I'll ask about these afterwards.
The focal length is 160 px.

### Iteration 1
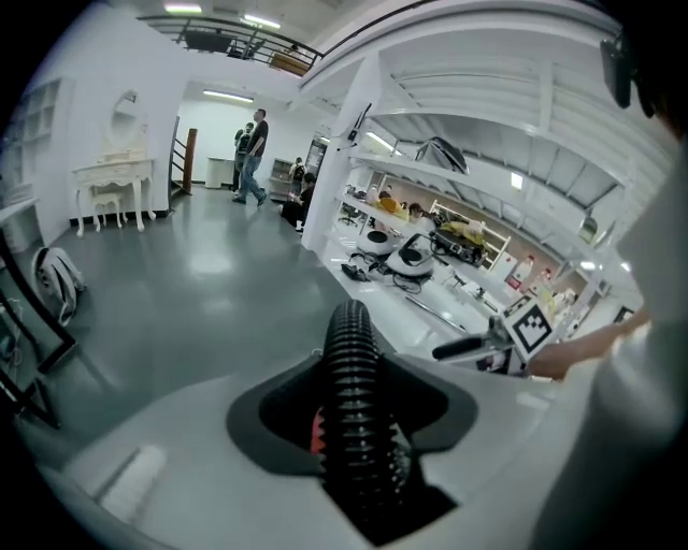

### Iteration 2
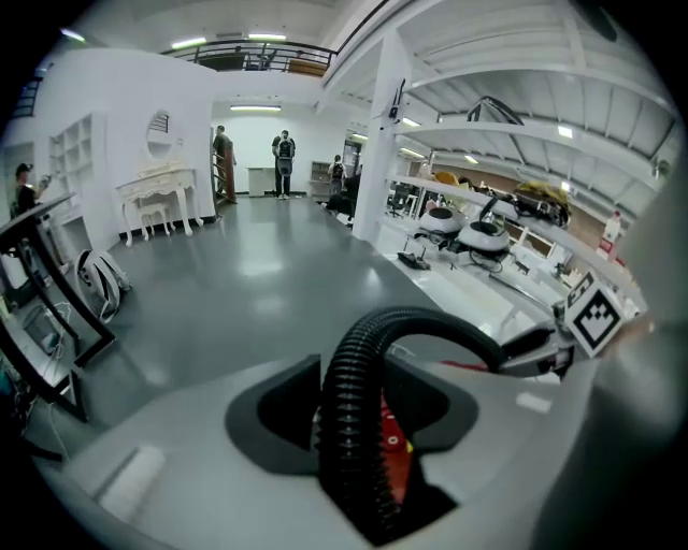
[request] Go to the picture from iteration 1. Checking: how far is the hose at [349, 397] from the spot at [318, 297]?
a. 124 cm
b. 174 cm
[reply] a
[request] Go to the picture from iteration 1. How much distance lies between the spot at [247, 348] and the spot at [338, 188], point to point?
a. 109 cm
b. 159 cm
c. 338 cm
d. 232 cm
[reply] b
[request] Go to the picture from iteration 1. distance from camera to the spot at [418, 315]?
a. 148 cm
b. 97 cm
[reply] b
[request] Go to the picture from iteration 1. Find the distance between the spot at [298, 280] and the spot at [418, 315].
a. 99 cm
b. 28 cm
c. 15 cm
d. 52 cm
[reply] a
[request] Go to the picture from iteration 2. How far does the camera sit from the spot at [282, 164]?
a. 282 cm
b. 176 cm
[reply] a
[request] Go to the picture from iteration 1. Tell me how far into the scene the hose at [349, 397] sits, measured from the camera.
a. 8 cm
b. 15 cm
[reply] a
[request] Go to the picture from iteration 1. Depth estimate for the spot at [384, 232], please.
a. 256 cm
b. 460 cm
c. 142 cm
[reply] c
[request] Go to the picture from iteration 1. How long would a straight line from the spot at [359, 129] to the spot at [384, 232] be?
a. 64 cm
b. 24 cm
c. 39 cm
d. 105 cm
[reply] d
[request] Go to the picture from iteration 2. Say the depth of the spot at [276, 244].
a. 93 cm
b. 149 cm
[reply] b
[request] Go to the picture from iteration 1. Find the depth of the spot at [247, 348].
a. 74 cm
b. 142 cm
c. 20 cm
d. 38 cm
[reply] a
